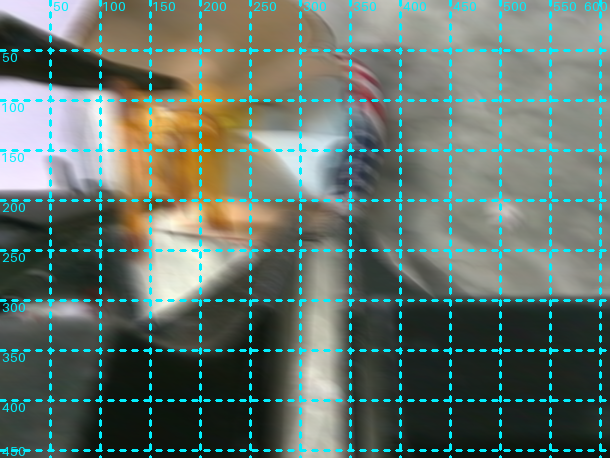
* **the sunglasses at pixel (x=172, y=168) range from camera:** 19.1 cm.
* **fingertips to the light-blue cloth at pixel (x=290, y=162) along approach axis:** 3.2 cm.
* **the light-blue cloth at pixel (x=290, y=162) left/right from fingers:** Left by 1.3 cm.
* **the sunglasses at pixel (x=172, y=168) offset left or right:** Left by 5.7 cm.
